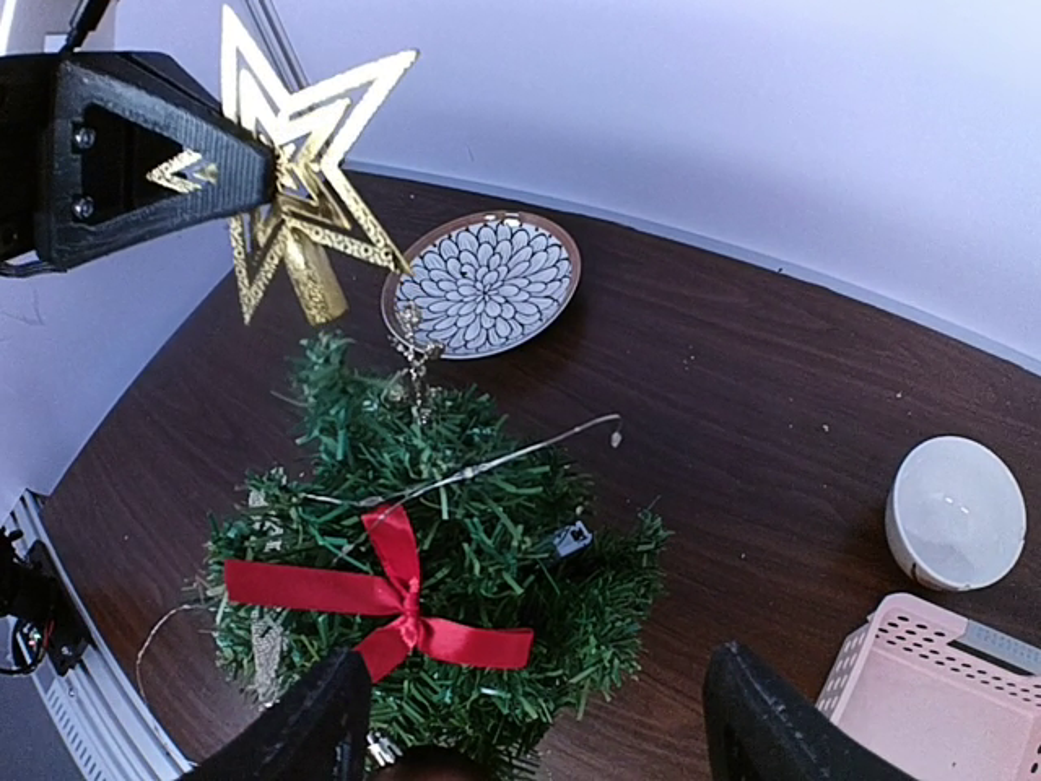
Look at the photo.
The camera is separated from the white bowl seen at (955, 513) by 33.1cm.
Between the patterned plate seen at (493, 277) and the red bow seen at (254, 584), the greater distance from the camera belongs to the patterned plate.
In this image, the depth of the star seen at (313, 126) is roughly 12.3cm.
The breadth of the patterned plate seen at (493, 277) is about 20.5cm.
